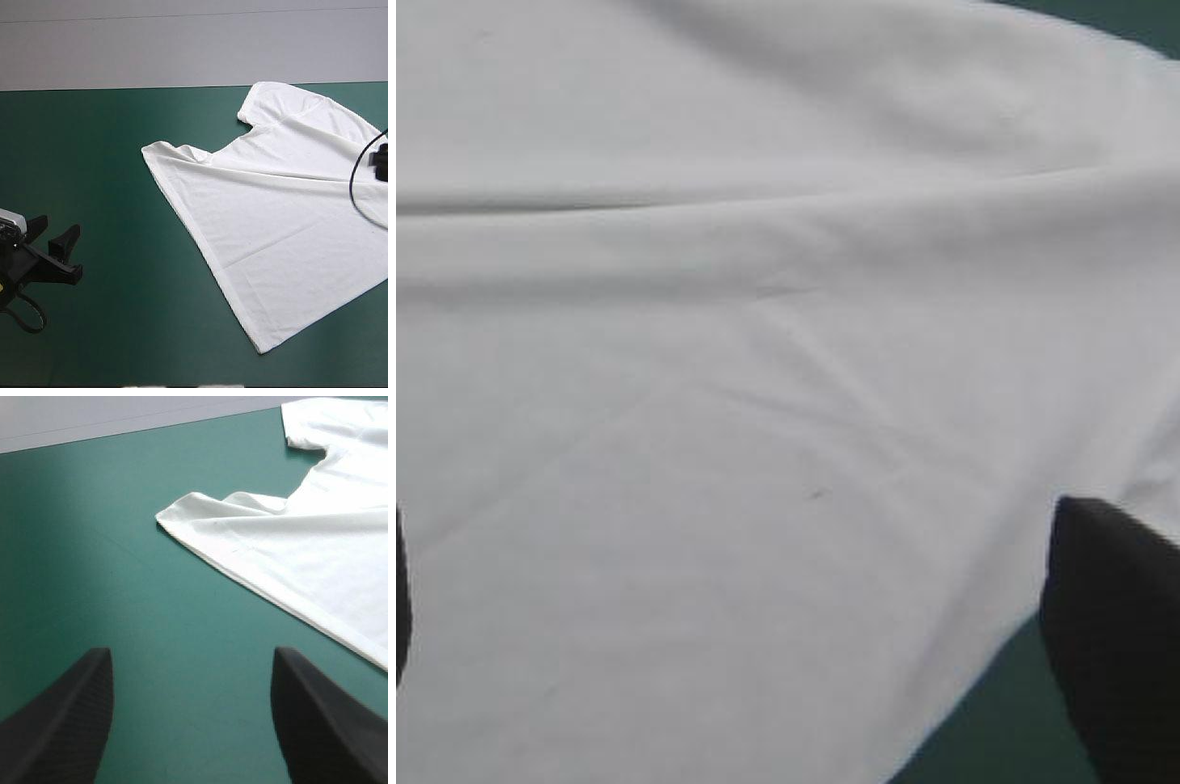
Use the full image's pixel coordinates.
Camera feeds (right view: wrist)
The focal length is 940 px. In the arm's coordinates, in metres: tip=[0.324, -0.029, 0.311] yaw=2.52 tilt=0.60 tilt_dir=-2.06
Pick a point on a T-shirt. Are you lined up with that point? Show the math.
T-shirt: pixel (671, 285)
Spot straight below the gripper: (762, 551)
Error right in the image ≈ -0.034 m
Error up in the image ≈ 0.096 m
Image right, in the arm's axes = (cos(yaw), sin(yaw)) = (cos(2.52), sin(2.52)) = (-0.813, 0.582)
Image up, in the arm's axes = (-sin(yaw), cos(yaw)) = (-0.582, -0.813)
Move = error right × image right + error up × image up = -0.034 × (-0.813, 0.582) + 0.096 × (-0.582, -0.813) = (-0.028, -0.098) m
New position = tip + move = (0.324, -0.029) + (-0.028, -0.098) = (0.296, -0.127) m
Length of the move = √((-0.028)² + (-0.098)²) = 0.102 m
Lined up (within 0.02 m)? 0.102 ≥ 0.02, so no
